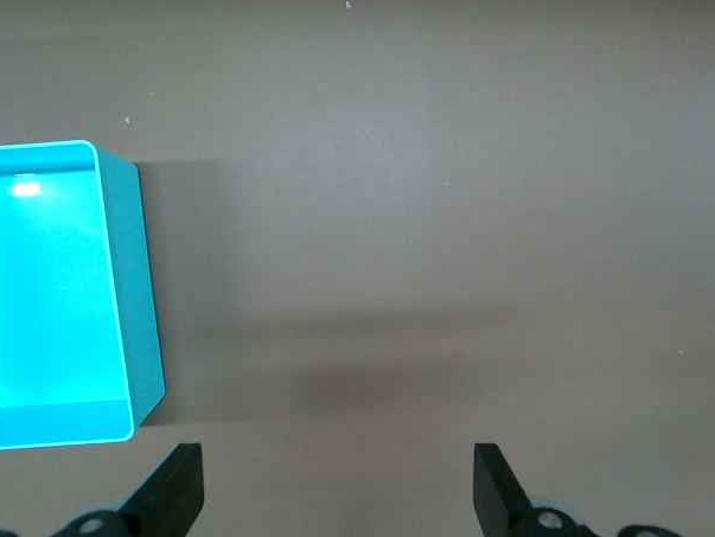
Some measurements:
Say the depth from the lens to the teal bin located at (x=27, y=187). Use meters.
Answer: 0.568 meters.
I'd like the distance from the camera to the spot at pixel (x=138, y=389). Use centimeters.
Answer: 51.3 centimeters.
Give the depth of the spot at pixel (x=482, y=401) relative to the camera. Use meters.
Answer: 0.589 meters.
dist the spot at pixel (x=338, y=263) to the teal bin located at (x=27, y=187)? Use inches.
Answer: 15.4 inches.
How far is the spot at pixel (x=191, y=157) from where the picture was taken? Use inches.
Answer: 22.1 inches.
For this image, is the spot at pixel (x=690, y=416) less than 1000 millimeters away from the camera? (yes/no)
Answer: Yes.
